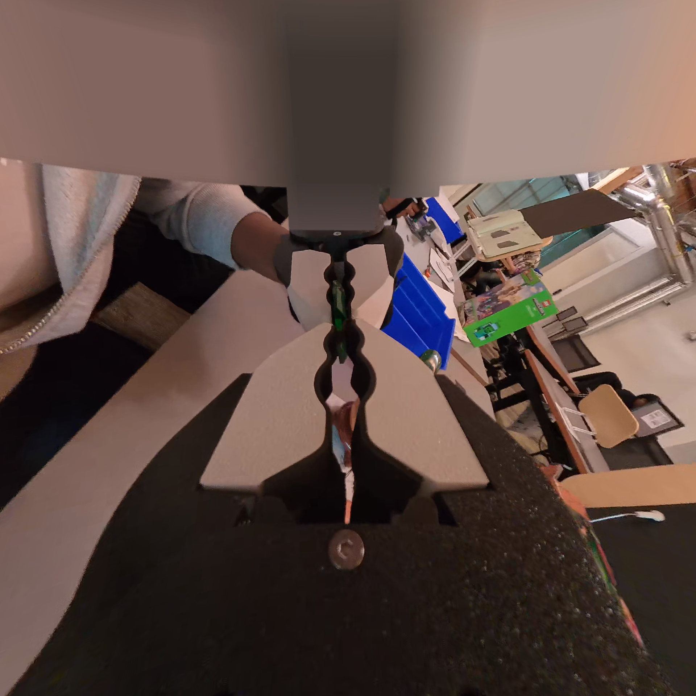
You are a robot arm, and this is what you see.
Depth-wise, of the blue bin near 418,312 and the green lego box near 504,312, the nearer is the blue bin.
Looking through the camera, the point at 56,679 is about 4.0cm away.
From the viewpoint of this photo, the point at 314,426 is 7.6cm away.
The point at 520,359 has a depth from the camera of 248.4cm.
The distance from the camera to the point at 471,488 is 6.3cm.
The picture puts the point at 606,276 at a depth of 485.3cm.
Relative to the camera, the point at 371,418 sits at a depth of 7.9cm.
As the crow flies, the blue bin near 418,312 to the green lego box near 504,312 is 42.7cm.
